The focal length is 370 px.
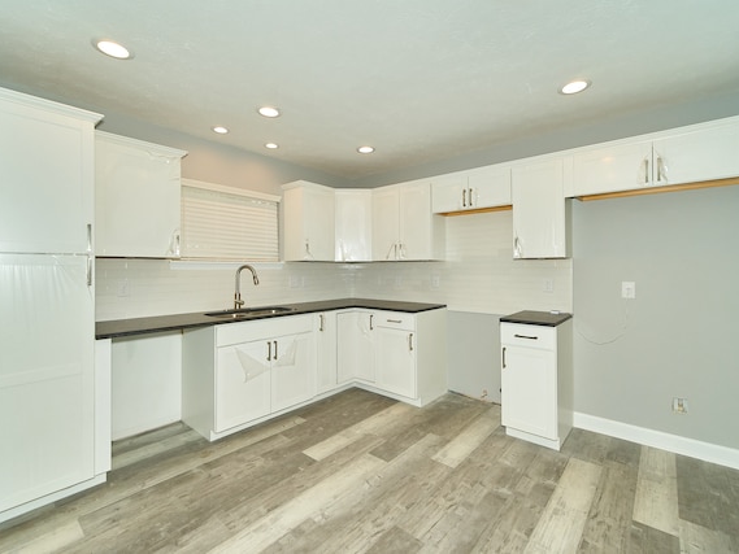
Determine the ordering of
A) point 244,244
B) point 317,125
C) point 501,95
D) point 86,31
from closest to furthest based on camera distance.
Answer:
point 86,31 < point 501,95 < point 317,125 < point 244,244

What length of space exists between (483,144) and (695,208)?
5.67ft

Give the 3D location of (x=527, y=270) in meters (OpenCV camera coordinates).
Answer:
(1.48, -0.06, 3.44)

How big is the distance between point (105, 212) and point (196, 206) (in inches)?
34.0

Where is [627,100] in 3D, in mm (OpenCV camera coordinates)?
(1835, -1255, 2614)

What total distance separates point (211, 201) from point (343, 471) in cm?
261

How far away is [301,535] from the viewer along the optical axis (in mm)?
1889

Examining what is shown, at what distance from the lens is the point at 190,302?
3.26 metres

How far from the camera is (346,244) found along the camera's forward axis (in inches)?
166

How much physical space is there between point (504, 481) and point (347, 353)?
200 centimetres

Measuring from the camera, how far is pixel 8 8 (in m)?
1.69

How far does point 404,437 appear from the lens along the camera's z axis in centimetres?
296

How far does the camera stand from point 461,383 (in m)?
3.91

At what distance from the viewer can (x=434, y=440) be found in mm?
2917

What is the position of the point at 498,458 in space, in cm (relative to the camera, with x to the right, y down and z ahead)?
(93, 131, 265)

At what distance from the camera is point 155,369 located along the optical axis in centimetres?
308

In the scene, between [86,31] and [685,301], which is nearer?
[86,31]

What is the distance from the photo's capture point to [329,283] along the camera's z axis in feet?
15.2

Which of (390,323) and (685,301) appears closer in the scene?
(685,301)

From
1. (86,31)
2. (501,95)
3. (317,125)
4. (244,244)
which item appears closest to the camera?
(86,31)

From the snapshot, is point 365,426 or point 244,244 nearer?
point 365,426

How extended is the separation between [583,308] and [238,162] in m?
3.46

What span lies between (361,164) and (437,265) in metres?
1.46
